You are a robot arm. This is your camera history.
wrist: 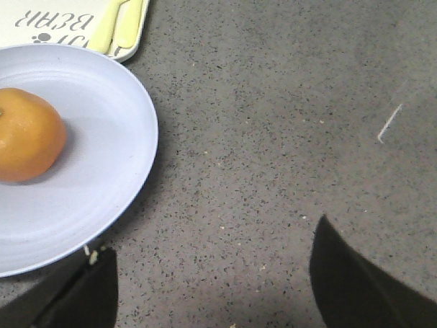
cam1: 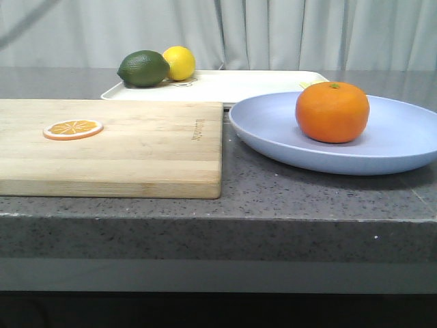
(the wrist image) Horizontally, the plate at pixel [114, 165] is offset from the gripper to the left.
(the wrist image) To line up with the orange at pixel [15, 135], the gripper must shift left.
